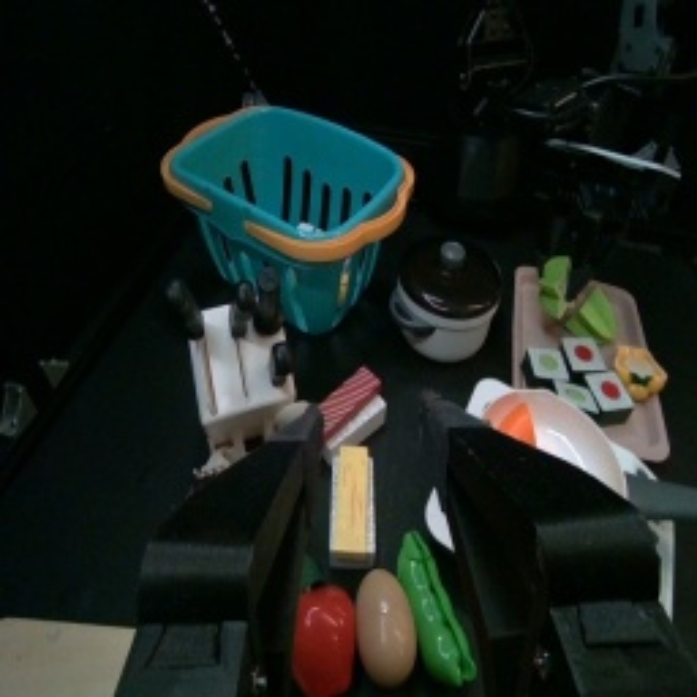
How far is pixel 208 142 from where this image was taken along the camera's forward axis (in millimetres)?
552

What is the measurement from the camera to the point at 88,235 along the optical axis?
20.85 inches

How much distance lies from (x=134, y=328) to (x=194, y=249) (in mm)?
138

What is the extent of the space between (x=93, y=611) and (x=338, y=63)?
2.426ft

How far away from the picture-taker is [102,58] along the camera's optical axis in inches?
20.20

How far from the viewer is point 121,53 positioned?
539 millimetres

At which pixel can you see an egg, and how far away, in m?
[387, 627], 0.304 m

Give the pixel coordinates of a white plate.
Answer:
(439, 524)

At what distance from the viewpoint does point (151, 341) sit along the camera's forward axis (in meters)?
0.53

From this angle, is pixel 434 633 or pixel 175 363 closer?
pixel 434 633

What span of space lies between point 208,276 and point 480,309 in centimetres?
37.1

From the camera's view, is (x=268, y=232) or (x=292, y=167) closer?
(x=268, y=232)

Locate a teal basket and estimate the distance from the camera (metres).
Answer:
(284, 191), 0.649 metres

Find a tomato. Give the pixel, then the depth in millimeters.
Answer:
(325, 643), 296 millimeters

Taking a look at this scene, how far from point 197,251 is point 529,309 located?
1.558 ft

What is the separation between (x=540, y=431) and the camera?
43.2cm

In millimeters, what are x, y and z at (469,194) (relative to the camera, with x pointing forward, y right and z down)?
(641, 180, -178)

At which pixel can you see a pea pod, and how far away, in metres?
(436, 605), 0.320 metres

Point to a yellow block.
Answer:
(352, 505)

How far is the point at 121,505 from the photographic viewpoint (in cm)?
40.5

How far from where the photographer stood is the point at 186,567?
0.192 feet

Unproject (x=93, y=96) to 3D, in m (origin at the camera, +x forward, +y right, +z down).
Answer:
(0.511, -0.310, -0.232)

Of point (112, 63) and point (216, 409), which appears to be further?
point (112, 63)
